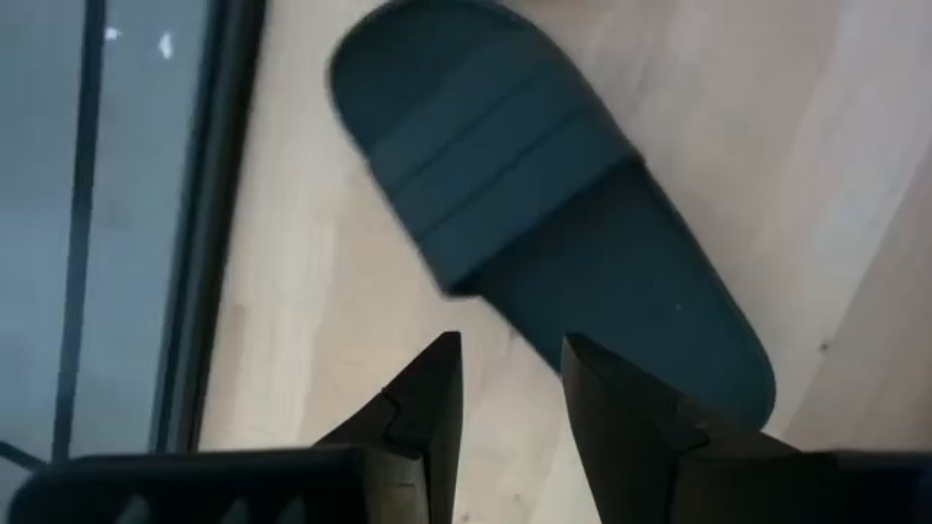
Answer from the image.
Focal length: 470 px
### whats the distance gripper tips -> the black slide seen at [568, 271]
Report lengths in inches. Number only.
3.8

